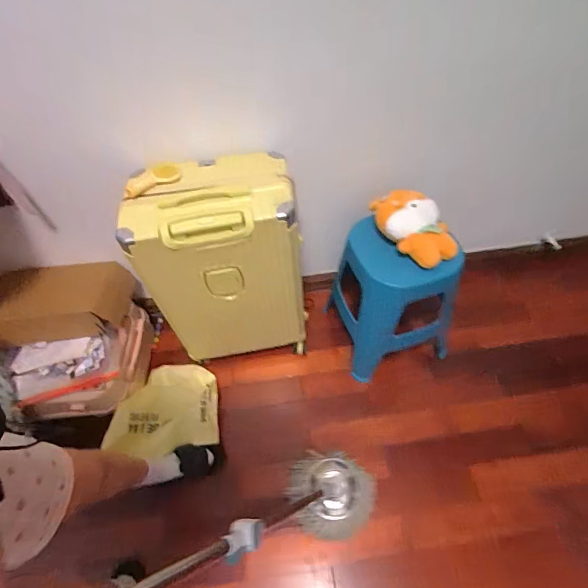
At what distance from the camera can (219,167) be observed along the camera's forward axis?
952 mm

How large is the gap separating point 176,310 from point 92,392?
1.129 feet

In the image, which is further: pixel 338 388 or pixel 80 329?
pixel 338 388

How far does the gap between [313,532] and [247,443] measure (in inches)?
12.79

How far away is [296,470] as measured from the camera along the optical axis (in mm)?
1126

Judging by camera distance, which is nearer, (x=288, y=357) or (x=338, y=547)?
(x=338, y=547)

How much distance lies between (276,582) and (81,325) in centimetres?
92.7

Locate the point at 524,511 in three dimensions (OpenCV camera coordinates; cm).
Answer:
(68.4, 64.5, 107.1)

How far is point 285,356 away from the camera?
1359mm

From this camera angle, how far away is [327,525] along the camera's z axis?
103.3cm

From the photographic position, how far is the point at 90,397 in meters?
1.07

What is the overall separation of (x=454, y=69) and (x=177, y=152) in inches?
28.10

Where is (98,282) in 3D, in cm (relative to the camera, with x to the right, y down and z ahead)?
(-69.8, -4.2, 128.5)

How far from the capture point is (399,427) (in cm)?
118.7

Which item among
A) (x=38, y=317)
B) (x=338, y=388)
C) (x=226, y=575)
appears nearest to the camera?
(x=226, y=575)

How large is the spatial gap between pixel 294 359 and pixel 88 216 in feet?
2.74

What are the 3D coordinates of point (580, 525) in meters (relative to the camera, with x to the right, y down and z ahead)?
(0.819, 0.663, 1.031)

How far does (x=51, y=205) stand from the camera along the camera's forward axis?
1.06 metres

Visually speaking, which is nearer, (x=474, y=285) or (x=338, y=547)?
(x=338, y=547)

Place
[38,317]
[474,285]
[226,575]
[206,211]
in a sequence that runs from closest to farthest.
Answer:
[206,211] → [226,575] → [38,317] → [474,285]

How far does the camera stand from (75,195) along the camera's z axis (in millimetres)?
1061

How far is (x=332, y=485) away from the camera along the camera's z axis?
103.9 centimetres

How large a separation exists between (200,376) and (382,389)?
651mm
